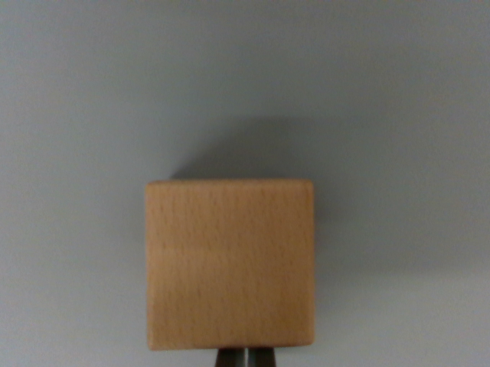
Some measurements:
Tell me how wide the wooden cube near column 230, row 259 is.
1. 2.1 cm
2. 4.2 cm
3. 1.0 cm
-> 2
